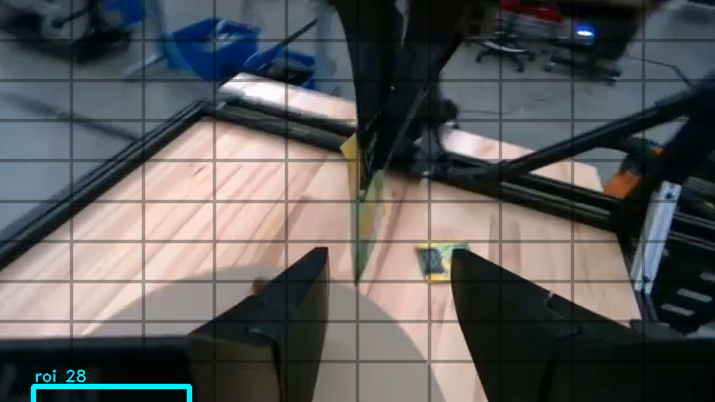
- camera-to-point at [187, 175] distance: 21.9 in
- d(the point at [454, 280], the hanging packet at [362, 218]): 2.5 in
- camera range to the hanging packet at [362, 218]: 6.2 in
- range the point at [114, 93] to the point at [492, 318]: 110.8 in
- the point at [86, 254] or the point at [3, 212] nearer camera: the point at [86, 254]
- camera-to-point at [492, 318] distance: 3.1 in
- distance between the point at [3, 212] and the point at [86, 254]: 63.7 in
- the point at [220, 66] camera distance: 95.4 in
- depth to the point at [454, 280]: 4.0 in
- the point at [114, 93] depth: 91.1 in
